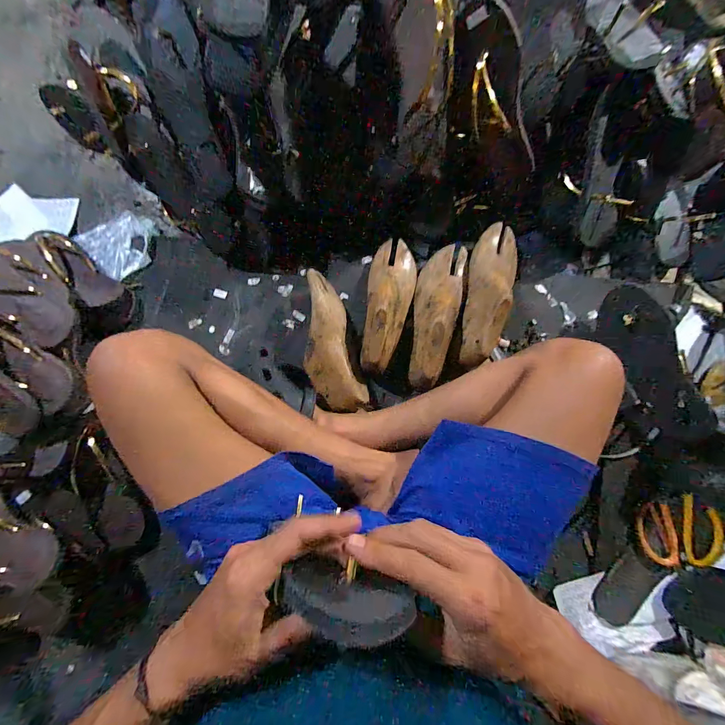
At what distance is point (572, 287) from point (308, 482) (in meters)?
0.526

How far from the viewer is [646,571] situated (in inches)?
20.89

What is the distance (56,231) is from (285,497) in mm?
686

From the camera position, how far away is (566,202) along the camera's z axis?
1.866 feet

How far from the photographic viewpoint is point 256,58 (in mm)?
456

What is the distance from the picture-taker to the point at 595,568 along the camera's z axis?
1.760 ft

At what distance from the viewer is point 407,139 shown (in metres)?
0.524

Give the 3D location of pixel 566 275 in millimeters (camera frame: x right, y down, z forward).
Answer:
(343, -146, 594)

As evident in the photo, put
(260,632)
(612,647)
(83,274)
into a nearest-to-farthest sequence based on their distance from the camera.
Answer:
1. (260,632)
2. (612,647)
3. (83,274)

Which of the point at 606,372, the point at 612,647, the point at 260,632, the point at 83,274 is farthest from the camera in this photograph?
the point at 83,274

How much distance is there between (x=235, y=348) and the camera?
1.998 ft

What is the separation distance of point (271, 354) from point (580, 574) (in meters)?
0.593

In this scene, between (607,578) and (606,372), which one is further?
(607,578)

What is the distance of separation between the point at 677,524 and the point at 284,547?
0.615 metres

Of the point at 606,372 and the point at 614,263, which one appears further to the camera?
the point at 614,263

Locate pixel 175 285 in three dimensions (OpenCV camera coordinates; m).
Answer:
(-0.336, -0.138, 0.633)

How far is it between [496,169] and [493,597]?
0.560 metres

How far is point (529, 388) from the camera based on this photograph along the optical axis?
17.02 inches

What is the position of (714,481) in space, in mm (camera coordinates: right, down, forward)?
(529, 179, 531)

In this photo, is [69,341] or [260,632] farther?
[69,341]

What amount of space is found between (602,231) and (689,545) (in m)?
0.503

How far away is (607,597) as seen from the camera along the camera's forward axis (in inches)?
20.82

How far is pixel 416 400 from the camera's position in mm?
519
